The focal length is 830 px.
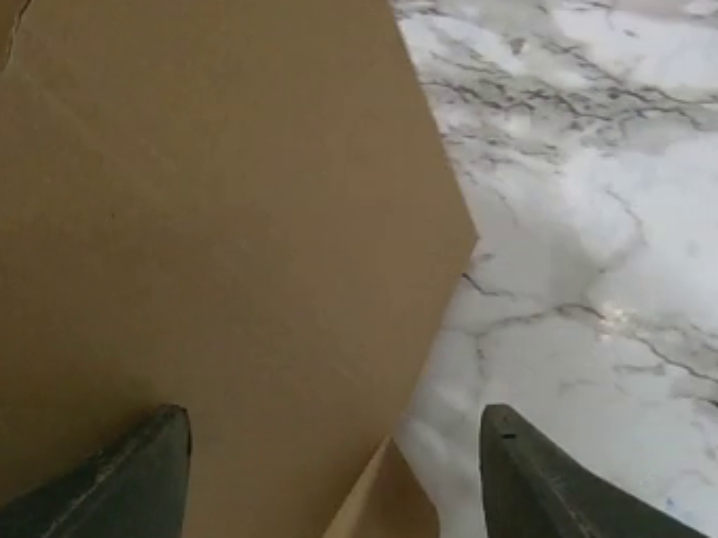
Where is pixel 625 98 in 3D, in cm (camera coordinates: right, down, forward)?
(9.3, -5.9, 29.0)

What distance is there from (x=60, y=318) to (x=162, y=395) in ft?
0.112

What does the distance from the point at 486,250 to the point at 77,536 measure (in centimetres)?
22.4

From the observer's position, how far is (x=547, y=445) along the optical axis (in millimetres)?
117

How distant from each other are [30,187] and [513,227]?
20.8 cm

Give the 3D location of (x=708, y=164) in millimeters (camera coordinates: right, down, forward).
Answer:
(115, -34, 274)

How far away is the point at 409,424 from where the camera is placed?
293 mm

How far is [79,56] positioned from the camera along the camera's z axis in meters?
0.111

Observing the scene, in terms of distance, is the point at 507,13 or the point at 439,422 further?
the point at 507,13

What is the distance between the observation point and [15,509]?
0.095 metres

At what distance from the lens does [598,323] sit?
0.276 m

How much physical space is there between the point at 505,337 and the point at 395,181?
10.0 cm

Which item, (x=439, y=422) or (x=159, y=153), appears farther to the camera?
(x=439, y=422)

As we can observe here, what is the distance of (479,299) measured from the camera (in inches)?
11.56

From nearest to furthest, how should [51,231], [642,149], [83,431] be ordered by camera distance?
[51,231] < [83,431] < [642,149]

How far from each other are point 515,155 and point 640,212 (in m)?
0.049

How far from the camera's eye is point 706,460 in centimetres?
25.4

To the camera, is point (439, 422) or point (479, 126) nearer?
point (439, 422)

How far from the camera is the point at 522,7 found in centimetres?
31.4

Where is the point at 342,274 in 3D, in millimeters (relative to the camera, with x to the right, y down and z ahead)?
(-4, 1, 202)

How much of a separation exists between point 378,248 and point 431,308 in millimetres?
66

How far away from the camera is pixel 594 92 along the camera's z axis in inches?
11.63

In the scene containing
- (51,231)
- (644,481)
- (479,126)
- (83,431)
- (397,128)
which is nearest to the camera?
(51,231)
